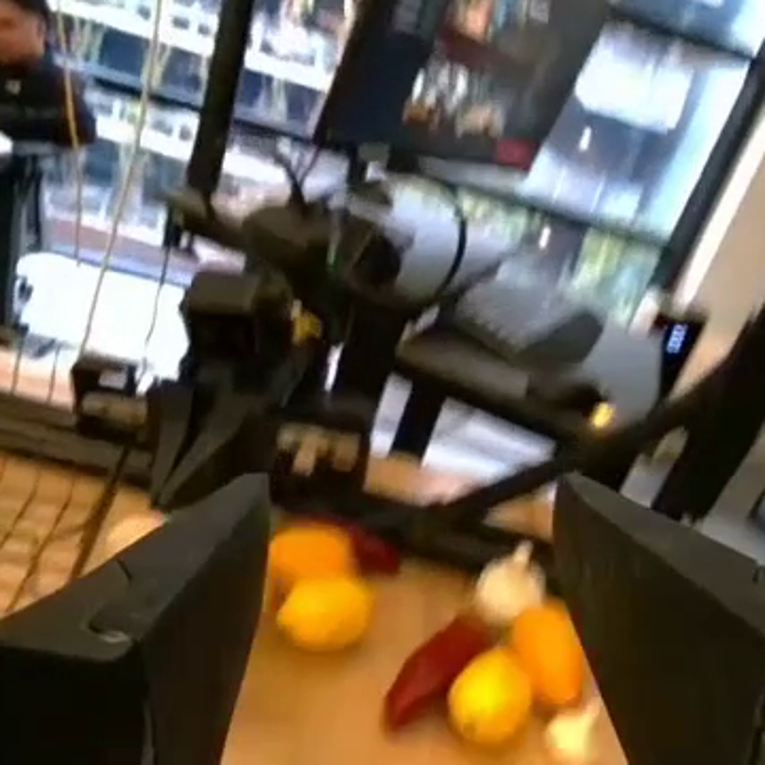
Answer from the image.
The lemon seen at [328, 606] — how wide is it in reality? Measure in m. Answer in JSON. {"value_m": 0.063}
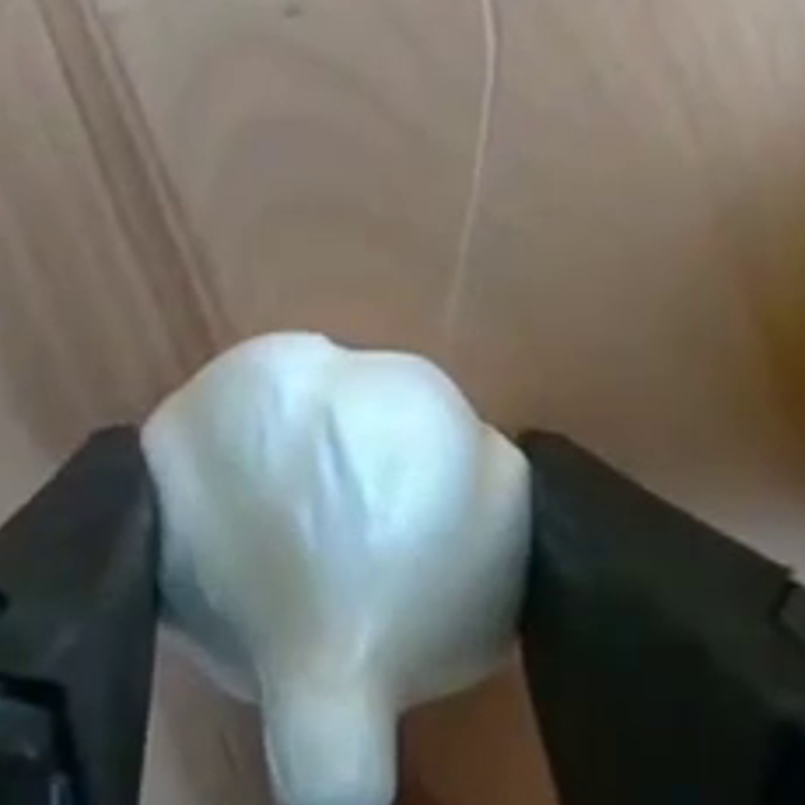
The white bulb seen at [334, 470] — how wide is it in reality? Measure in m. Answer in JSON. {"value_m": 0.031}
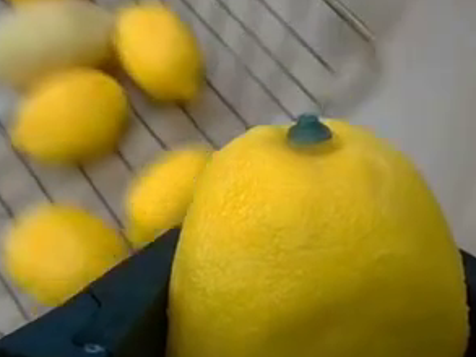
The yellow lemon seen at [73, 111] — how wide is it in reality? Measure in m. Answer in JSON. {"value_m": 0.065}
